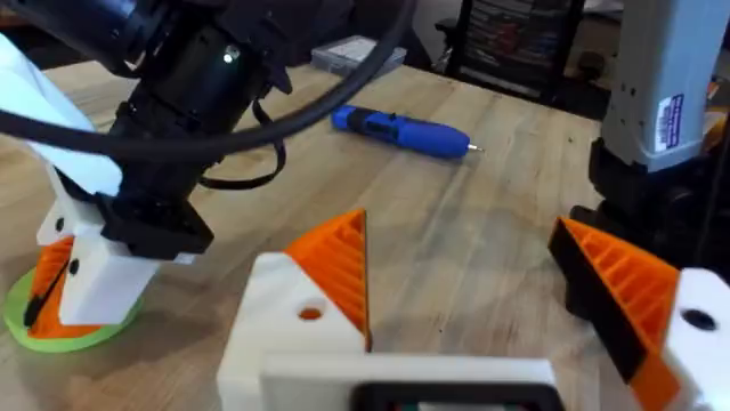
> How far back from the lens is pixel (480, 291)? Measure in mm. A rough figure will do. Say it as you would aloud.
three hundred ninety-eight millimetres
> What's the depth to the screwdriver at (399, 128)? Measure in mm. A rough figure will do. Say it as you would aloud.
five hundred ninety-nine millimetres
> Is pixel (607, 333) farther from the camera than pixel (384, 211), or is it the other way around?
pixel (384, 211)
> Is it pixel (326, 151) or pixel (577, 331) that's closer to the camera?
pixel (577, 331)
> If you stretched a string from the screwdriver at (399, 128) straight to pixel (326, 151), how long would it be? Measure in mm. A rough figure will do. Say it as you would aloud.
one hundred eleven millimetres
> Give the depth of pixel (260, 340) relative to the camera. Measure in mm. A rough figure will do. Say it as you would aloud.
one hundred eight millimetres
